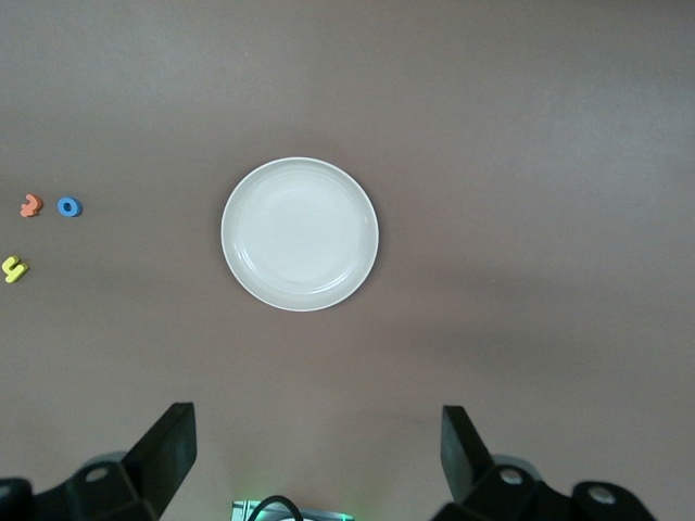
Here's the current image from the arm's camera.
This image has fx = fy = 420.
1. What's the minimum gripper opening that fits around the beige plate, in centimetres? Reply in plain English.
Around 19.9 cm, I'd say.
